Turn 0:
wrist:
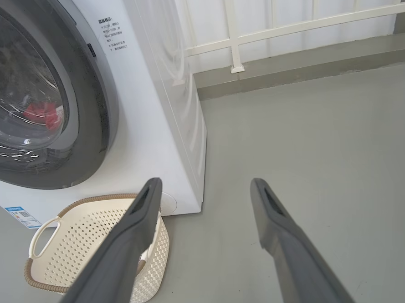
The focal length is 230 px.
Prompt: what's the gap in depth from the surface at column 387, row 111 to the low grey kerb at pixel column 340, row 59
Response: 0.258 m, approximately.

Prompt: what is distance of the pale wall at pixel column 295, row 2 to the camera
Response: It's 1.048 m away.

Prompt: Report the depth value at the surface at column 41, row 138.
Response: Looks like 0.489 m.

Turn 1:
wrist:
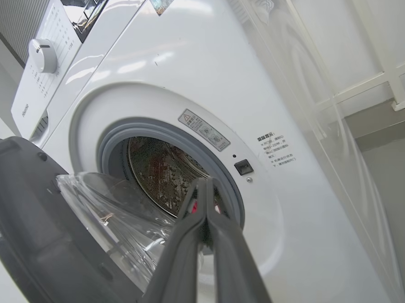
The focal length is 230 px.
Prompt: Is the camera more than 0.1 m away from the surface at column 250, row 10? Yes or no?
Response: Yes.

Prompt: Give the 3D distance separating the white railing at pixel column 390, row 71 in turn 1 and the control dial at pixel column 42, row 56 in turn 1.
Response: 1.079 m

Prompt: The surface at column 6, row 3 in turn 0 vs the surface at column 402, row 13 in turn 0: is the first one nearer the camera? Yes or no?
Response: Yes.

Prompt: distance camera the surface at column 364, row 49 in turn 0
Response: 1.051 m, roughly.

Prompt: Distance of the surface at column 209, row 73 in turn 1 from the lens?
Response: Estimated at 0.257 m.

